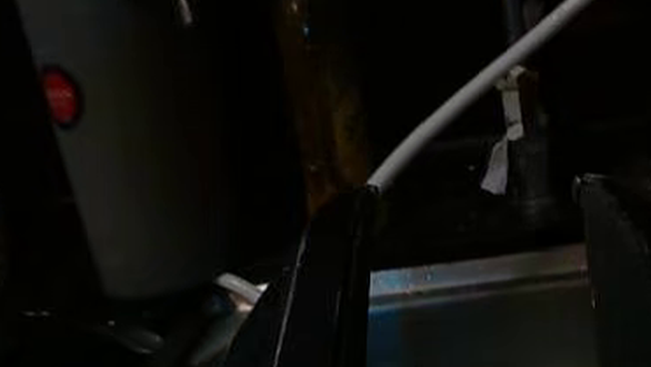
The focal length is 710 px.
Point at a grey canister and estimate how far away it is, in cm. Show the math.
Position in the image: (121, 127)
Edges: (59, 146), (223, 105)
Apparent size = √((223 - 59)² + (146 - 105)²) = 169 px
Physical size ≈ 11.9 cm
Depth = focal length × physical size / apparent size = 710 × 11.9 / 169 = 50.0 cm
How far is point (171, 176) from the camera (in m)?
0.515
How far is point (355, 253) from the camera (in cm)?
8.6
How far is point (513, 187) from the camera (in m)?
0.557
